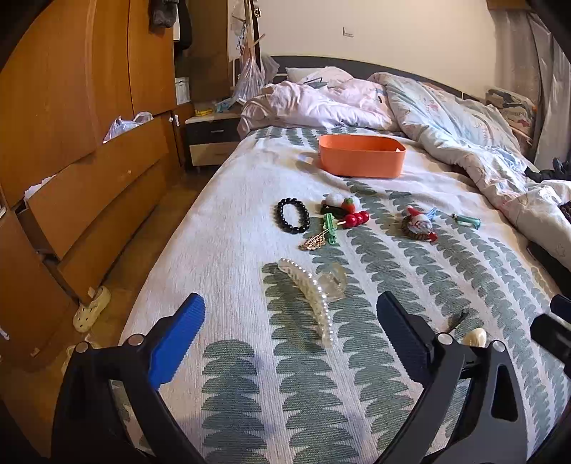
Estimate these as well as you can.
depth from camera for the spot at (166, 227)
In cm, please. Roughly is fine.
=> 104
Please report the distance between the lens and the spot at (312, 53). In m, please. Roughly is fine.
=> 1.25
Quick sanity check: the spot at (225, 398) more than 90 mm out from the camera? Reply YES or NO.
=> YES.
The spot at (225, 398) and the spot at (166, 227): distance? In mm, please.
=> 1095
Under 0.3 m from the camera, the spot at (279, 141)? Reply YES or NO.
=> NO.
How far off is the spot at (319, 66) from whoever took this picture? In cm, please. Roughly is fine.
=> 128
